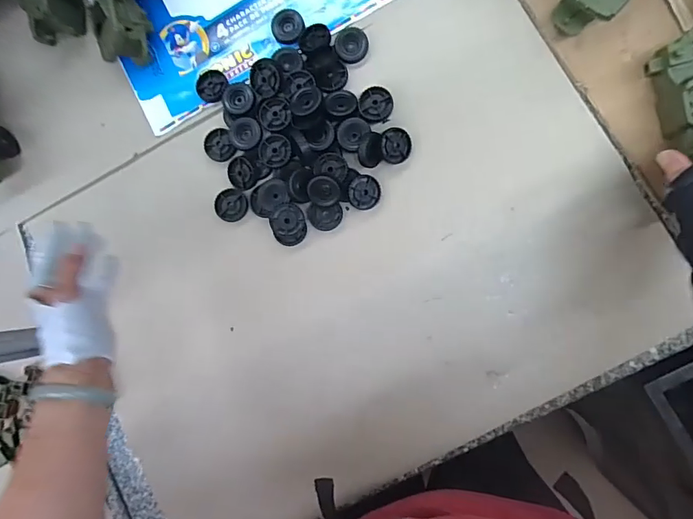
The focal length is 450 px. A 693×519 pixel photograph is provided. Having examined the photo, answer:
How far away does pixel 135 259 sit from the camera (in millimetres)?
569

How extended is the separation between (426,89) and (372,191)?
14.9 cm

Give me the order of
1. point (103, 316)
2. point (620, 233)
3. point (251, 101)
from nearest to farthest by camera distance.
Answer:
point (103, 316) → point (620, 233) → point (251, 101)

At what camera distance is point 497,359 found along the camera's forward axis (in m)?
0.566

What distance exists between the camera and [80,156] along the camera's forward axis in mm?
821

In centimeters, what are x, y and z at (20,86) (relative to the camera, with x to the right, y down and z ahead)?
(-52.4, -27.9, 71.8)

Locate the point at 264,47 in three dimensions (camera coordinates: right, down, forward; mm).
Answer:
(-114, -295, 622)

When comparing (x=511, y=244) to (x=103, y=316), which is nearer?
(x=103, y=316)

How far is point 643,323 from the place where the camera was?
542 millimetres

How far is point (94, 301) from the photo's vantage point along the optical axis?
470 mm

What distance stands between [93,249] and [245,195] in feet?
0.639

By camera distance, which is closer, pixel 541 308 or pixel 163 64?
pixel 541 308

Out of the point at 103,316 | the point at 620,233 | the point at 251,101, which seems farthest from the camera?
the point at 251,101

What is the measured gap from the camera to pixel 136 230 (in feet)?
1.909

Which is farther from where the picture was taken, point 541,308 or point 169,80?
point 169,80

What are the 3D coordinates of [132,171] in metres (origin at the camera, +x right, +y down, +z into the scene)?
(-0.285, -0.117, 0.595)

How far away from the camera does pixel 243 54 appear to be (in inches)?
24.63

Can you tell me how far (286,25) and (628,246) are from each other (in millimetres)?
520

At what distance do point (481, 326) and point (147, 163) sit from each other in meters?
0.500

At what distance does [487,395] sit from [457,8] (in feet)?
1.639

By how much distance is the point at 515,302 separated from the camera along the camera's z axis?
562 millimetres

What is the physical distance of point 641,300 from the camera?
54.2cm

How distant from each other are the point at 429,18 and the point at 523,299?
384 mm
